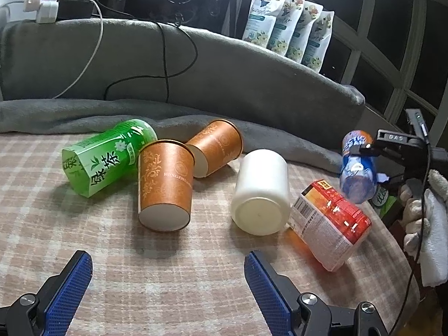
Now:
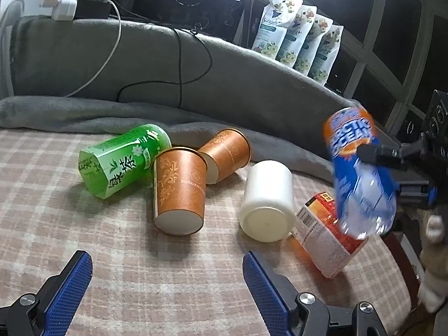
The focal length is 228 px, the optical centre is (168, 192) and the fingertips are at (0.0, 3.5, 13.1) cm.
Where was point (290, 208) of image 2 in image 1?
[285, 198]
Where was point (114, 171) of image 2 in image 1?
[96, 168]
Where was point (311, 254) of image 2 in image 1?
[311, 246]
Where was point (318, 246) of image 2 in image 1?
[318, 237]
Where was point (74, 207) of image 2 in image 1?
[59, 207]
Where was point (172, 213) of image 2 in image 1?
[155, 208]
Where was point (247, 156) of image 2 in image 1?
[239, 147]
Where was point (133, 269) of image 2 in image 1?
[117, 268]
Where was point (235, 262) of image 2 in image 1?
[228, 258]
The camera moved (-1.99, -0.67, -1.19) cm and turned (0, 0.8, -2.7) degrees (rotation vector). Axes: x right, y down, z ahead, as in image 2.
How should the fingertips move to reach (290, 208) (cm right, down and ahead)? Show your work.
In image 1: (285, 198)
Lens distortion: too large to triangulate
Depth by eye ≈ 23.6 cm
Right of the camera ≈ 14.2 cm
Down from the camera ≈ 1.9 cm
Offset = (right, down, depth) − fingertips = (14.2, 1.9, 23.6) − (0.0, 3.5, 13.1) = (14.2, -1.6, 10.5) cm
Would closing now pinch that exact spot? no
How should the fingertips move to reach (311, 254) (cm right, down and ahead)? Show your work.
In image 1: (311, 246)
Lens distortion: too large to triangulate
Depth by eye ≈ 24.5 cm
Right of the camera ≈ 18.6 cm
Down from the camera ≈ 8.0 cm
Offset = (right, down, depth) − fingertips = (18.6, 8.0, 24.5) − (0.0, 3.5, 13.1) = (18.6, 4.5, 11.4) cm
Would closing now pinch that exact spot? no
